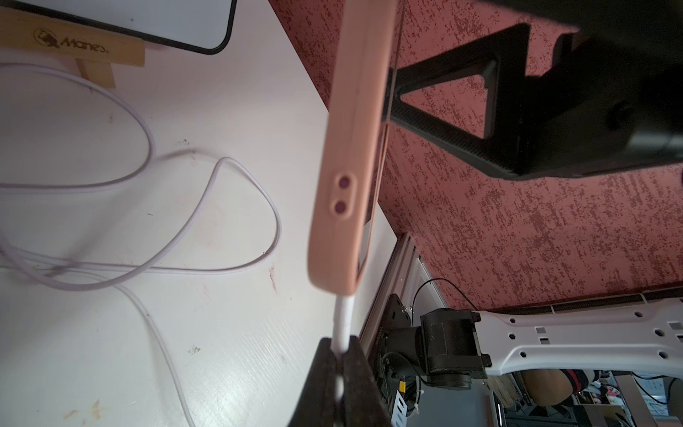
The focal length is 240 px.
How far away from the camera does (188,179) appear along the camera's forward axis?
24.7cm

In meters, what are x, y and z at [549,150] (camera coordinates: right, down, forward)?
(0.085, -0.023, 0.096)

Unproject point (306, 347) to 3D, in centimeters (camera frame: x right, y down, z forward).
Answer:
(-3.9, 15.3, 28.8)

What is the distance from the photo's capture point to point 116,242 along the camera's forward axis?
0.614ft

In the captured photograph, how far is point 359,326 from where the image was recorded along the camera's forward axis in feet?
1.231

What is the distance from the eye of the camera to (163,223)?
217 mm

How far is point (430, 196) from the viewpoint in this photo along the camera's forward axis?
587mm

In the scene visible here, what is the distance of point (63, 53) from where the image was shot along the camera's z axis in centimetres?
16.3

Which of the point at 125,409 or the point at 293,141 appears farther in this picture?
the point at 293,141

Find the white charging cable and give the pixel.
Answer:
(341, 329)

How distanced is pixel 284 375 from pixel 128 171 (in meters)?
0.238

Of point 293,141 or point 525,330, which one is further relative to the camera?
point 293,141

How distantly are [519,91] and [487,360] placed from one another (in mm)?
280

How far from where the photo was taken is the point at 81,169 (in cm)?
18.6

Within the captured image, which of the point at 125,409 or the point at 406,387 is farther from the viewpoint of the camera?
the point at 406,387

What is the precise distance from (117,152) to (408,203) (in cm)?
55.2

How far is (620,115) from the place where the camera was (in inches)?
2.72

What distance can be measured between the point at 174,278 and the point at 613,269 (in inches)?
30.26
